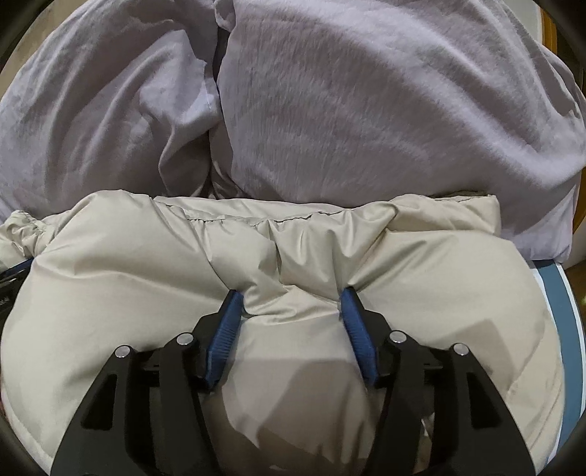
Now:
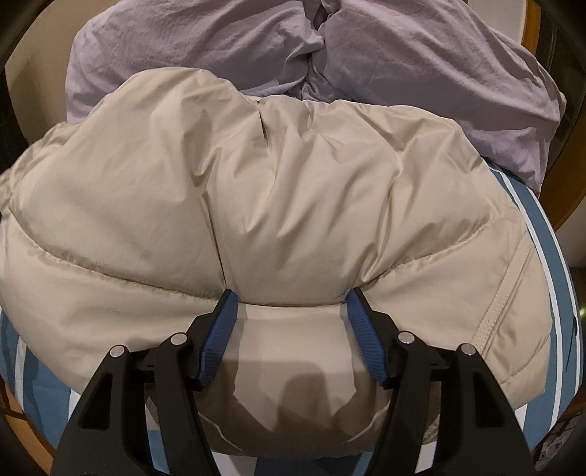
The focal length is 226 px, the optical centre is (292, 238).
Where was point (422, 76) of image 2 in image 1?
[446, 167]
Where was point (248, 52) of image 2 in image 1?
[110, 164]
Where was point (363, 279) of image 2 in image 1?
moved
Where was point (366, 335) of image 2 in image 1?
on the gripper
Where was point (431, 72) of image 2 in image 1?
[466, 154]
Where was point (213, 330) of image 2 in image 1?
on the gripper
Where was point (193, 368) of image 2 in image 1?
on the gripper
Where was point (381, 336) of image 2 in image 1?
on the gripper
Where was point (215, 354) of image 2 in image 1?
on the gripper
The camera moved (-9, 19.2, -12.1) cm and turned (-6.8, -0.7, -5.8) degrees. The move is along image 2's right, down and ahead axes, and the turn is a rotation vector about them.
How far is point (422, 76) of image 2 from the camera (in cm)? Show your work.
In image 1: (446, 167)
Lens distortion: too large to triangulate
Depth ≈ 22.7 cm
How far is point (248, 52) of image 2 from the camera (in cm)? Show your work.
In image 1: (110, 164)
Lens distortion: too large to triangulate
Depth ≈ 26.3 cm
